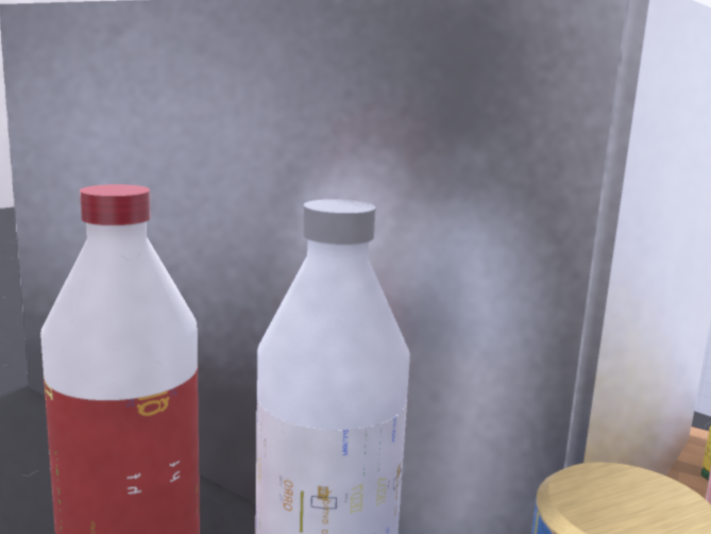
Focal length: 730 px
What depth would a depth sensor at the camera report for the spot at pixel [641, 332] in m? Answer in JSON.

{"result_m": 0.371}

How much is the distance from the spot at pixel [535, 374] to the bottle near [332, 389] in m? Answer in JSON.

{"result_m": 0.098}

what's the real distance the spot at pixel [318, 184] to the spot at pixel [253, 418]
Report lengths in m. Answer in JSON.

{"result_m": 0.156}

